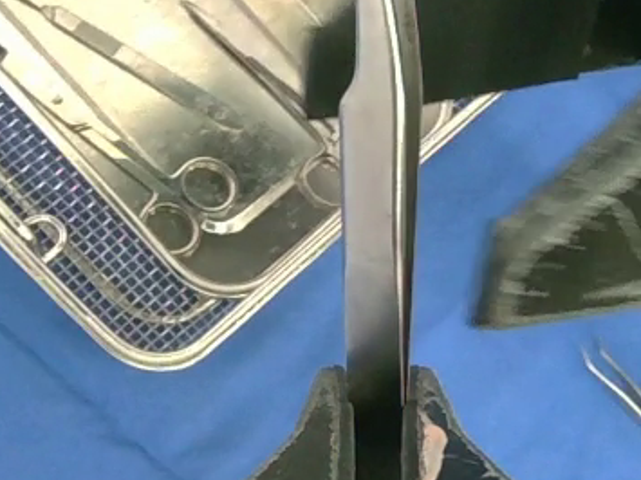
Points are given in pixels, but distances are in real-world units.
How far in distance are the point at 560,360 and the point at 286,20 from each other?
225 millimetres

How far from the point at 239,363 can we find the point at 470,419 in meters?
0.116

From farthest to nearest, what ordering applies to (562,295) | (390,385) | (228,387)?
(228,387)
(390,385)
(562,295)

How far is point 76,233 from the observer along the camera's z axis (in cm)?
30.3

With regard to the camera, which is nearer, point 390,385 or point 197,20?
point 390,385

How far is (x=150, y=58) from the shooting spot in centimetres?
38.6

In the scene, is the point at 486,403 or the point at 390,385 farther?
the point at 486,403

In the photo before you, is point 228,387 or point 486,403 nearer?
point 228,387

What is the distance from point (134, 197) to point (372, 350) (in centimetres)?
27.2

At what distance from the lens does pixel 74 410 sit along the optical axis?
34.1 cm

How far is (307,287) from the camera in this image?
0.377m

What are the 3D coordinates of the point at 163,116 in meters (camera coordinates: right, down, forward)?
(-0.073, -0.057, 0.380)

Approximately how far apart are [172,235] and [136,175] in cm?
3.2

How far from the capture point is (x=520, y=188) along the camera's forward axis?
41.6cm

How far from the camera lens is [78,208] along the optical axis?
310 mm

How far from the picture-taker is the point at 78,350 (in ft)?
1.141

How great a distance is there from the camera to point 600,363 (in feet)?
1.310

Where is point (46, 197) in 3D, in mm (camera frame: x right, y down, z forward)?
(-103, -15, 306)

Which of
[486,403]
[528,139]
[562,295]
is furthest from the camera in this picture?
[528,139]

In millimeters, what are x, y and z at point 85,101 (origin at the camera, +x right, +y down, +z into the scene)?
(-106, -63, 373)

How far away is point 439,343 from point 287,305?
0.078m

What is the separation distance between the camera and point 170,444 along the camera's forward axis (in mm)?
345

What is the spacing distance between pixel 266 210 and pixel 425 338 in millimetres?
99
